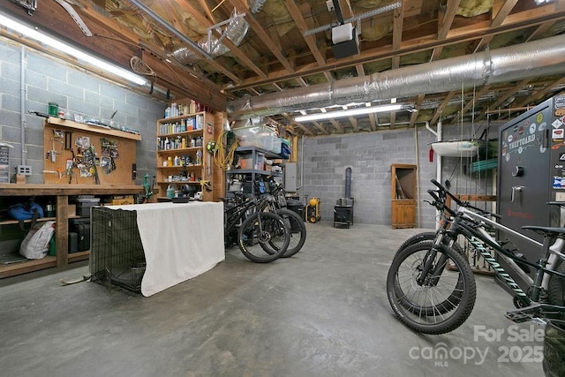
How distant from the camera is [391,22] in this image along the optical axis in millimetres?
2824

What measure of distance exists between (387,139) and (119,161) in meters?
6.78

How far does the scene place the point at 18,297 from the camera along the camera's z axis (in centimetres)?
207

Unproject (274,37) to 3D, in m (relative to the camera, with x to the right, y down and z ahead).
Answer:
(-0.10, -2.03, 3.01)

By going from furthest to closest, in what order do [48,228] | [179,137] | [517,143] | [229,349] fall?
[179,137]
[48,228]
[517,143]
[229,349]

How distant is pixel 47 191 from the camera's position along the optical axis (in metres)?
2.73

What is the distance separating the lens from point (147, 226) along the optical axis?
2.15m

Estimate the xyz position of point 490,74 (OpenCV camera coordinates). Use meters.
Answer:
(2.64, -1.45, 2.85)

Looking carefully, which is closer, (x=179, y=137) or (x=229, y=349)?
(x=229, y=349)

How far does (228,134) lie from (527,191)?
14.2 ft

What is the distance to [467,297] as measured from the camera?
56.9 inches

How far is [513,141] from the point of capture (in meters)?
2.48

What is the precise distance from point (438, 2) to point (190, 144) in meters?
4.32

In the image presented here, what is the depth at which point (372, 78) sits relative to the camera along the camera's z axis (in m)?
3.42

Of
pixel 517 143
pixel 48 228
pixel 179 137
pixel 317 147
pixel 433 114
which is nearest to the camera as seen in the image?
pixel 517 143

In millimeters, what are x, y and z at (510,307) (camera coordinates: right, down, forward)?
(2076, 1084, 2041)

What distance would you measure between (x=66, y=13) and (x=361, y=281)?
13.7 ft

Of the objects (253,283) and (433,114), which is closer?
(253,283)

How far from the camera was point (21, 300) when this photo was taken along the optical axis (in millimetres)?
2027

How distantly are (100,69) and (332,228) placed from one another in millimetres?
5855

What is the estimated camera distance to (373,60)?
3.22 metres

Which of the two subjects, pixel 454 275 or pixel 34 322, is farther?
pixel 454 275

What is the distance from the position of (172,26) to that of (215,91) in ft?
5.60
